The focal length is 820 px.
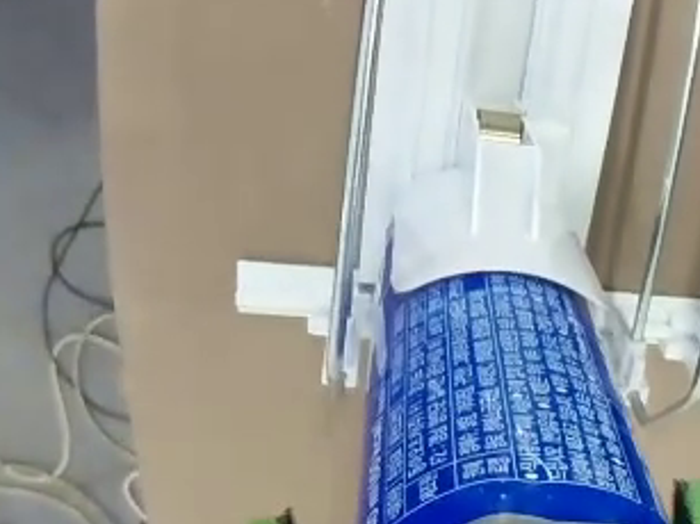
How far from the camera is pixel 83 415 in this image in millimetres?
1378

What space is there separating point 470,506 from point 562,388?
3.2 cm

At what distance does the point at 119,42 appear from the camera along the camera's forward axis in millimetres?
220

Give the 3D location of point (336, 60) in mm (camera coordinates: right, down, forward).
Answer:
(-4, -54, 218)

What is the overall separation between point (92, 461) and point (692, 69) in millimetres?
1392

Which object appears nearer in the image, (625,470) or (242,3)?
(625,470)

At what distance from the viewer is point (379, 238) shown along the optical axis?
231 mm

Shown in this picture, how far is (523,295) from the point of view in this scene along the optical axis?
0.158m

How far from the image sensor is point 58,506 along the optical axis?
1.470m

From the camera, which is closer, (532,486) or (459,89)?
(532,486)

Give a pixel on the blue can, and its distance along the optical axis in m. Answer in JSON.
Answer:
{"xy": [507, 477], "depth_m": 0.108}

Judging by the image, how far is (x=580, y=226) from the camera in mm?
226

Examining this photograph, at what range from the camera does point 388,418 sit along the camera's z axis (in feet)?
0.449

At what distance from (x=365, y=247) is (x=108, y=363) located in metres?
1.180

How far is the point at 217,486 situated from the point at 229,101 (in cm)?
13.8

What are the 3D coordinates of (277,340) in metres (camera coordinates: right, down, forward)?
(-0.023, 0.024, 0.257)

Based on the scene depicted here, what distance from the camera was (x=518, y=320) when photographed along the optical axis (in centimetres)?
14.7
